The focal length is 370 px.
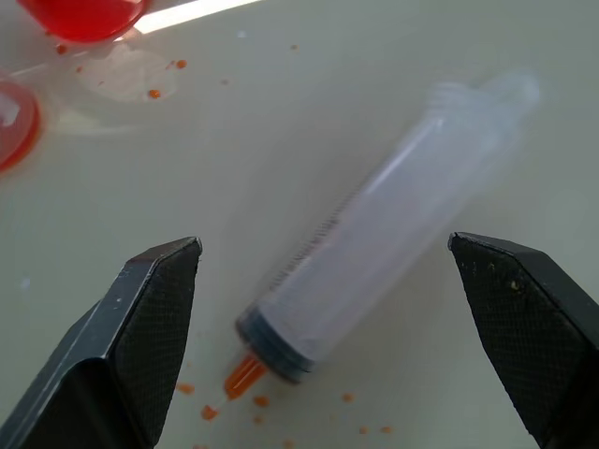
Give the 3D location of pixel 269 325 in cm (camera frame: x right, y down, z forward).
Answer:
(-1.0, 4.1, 14.7)

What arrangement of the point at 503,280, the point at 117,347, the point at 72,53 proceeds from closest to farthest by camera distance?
the point at 117,347, the point at 503,280, the point at 72,53

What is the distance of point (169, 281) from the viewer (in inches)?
3.07

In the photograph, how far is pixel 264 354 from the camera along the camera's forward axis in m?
0.147

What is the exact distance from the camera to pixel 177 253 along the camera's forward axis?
0.272ft

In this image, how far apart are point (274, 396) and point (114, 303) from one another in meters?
0.099

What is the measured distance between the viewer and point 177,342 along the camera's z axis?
0.081 m

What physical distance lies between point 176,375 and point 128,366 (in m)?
0.021

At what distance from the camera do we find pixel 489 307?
83 millimetres

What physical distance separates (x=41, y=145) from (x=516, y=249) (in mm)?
251

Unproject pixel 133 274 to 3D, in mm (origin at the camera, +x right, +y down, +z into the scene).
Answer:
(-31, 10, 71)

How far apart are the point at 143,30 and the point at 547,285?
26.0 centimetres

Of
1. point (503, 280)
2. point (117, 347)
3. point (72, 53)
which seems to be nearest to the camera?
point (117, 347)

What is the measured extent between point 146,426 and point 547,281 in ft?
0.252

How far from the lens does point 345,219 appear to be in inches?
6.20

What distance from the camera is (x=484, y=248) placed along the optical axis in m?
0.086

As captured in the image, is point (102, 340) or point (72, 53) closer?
point (102, 340)

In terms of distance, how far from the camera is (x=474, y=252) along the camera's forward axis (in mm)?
90

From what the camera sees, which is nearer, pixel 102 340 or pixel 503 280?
pixel 102 340

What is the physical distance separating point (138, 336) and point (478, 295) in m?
0.075

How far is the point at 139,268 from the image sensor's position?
73 millimetres

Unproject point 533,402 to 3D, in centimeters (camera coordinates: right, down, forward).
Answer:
(4.5, 3.3, 6.8)
